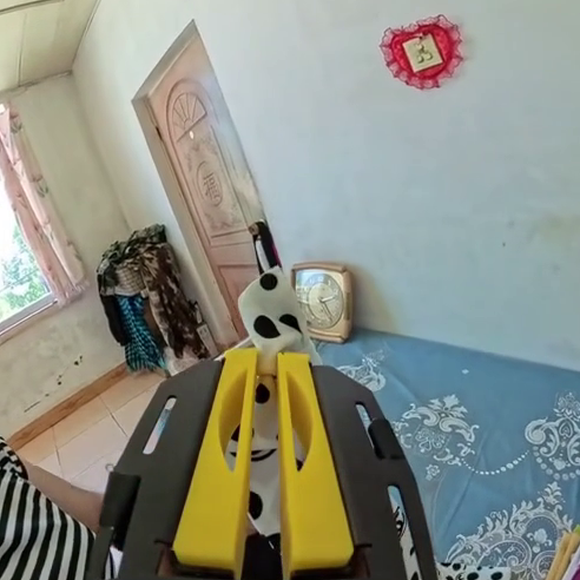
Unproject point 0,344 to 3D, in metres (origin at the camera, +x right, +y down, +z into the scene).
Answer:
(-2.984, 0.411, 2.563)

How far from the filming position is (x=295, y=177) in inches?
67.64

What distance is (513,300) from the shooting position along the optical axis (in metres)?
1.158

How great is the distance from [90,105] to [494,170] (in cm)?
377.2

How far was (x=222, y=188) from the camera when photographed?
2.274 m

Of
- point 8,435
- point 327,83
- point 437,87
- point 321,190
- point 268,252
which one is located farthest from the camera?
point 8,435

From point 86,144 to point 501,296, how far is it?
4.006 m

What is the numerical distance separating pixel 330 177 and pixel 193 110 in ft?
4.018

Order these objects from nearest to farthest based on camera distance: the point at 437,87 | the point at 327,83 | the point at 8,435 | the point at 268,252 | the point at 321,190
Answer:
the point at 437,87
the point at 327,83
the point at 321,190
the point at 268,252
the point at 8,435

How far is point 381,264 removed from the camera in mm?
1565

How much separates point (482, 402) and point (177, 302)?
8.351 feet

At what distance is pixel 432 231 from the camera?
4.347 feet

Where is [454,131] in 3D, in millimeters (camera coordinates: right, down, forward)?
(605, -606, 1100)

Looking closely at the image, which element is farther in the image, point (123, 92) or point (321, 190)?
point (123, 92)

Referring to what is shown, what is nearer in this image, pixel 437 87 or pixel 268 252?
pixel 437 87

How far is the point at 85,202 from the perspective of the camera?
3167mm

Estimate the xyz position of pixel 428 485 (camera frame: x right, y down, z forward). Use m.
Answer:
(0.425, 0.550, 0.812)

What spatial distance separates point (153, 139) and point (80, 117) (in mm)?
1468

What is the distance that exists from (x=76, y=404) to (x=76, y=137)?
2996 millimetres

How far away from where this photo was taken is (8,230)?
2752 millimetres

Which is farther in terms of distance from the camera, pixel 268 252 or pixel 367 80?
pixel 268 252

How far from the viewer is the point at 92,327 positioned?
3.207 metres

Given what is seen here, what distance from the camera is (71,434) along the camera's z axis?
255.9 centimetres
